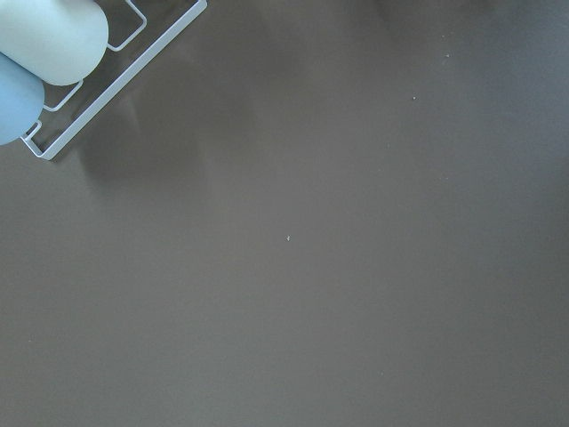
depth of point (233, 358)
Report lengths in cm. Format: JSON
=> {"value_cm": 38}
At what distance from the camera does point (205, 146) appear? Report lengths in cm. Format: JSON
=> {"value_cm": 40}
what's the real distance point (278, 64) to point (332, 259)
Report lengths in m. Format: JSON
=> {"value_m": 0.19}
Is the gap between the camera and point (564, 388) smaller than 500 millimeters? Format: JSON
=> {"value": true}
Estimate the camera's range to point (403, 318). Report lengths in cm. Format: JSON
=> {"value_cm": 37}
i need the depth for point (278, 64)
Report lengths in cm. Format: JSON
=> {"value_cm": 39}
